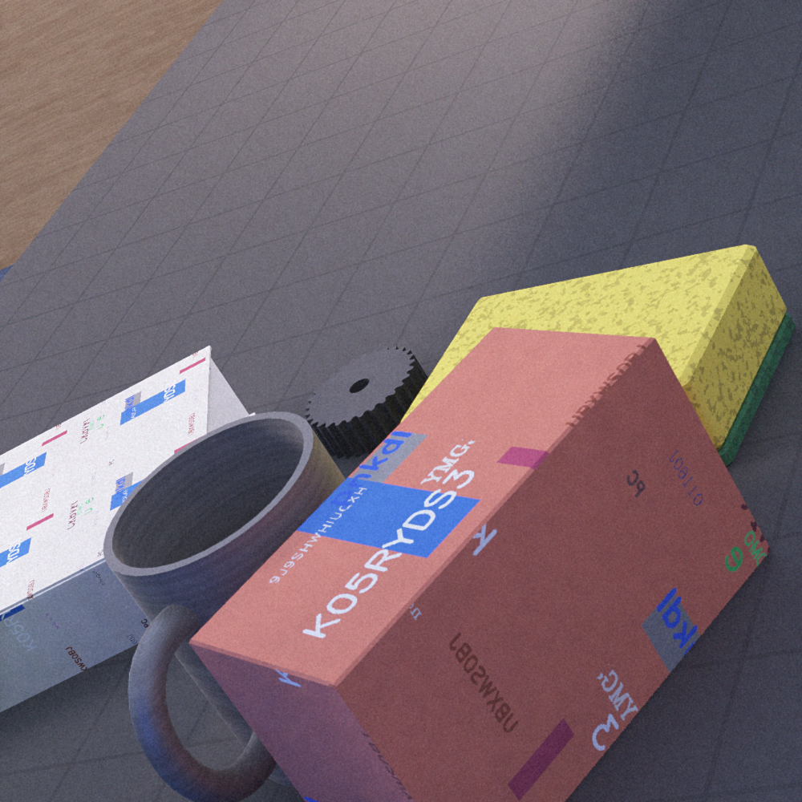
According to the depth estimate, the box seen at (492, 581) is 0.51 m from the camera.
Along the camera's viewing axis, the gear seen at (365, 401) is 0.73 m out.
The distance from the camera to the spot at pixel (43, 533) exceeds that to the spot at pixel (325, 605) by 0.22 m.
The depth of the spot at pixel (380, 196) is 0.92 m.
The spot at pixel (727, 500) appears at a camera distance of 0.55 m.
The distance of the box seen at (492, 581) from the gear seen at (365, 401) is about 0.23 m.
